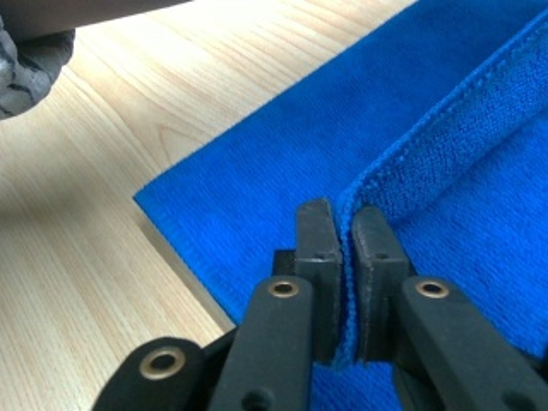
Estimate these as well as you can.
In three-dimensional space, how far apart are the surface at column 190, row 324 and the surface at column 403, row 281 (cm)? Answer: About 9.6 cm.
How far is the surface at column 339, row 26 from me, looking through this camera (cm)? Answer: I'd estimate 22.7 cm.
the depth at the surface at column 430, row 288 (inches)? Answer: 2.7 in from the camera.
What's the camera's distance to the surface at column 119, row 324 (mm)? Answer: Depth: 151 mm.
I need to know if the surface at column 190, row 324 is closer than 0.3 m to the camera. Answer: yes
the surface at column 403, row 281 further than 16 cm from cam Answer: no
